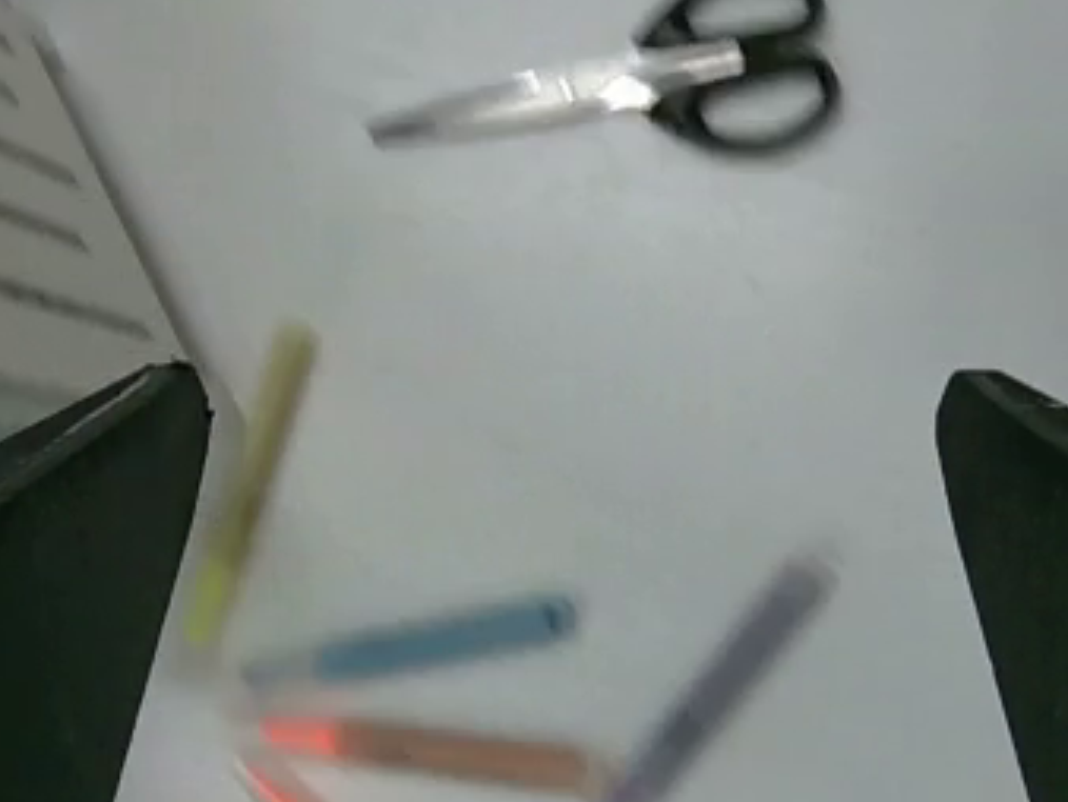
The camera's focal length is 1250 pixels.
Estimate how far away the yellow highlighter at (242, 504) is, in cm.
39.6
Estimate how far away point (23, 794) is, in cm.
10.3
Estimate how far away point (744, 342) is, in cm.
37.9
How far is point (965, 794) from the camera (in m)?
0.330
